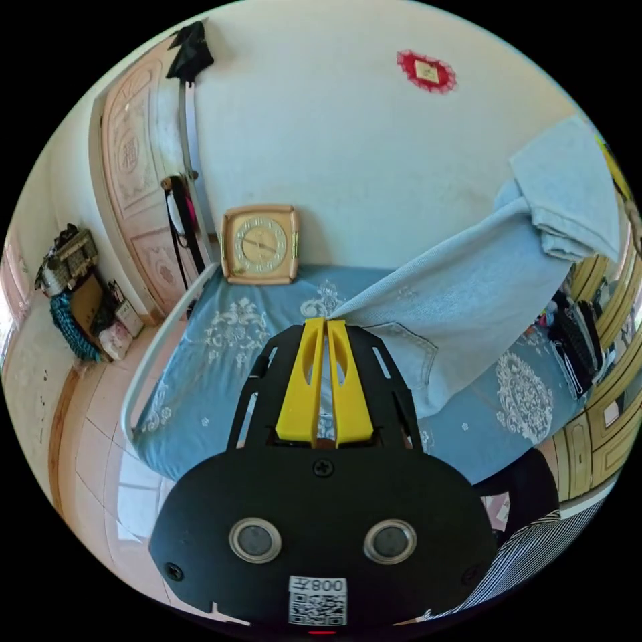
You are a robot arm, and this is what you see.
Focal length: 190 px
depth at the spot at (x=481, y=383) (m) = 0.592
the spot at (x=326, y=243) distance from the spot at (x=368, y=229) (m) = 0.255
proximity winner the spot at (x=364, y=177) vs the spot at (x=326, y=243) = spot at (x=364, y=177)
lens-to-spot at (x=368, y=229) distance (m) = 0.960
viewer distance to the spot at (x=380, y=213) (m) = 0.886
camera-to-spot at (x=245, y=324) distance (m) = 0.814
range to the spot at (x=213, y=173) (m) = 0.707
